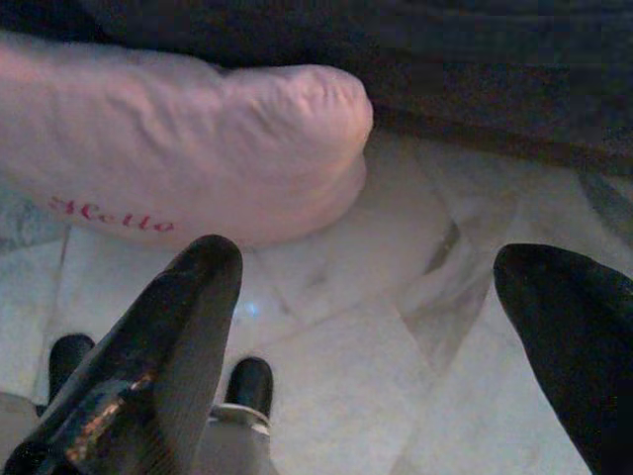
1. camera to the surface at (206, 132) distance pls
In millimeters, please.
331 millimeters
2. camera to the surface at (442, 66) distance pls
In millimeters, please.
320 millimeters
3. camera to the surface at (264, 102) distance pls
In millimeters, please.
311 millimeters
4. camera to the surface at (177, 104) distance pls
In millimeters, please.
327 millimeters
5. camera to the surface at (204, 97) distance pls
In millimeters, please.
323 millimeters
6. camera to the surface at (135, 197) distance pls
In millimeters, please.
387 millimeters
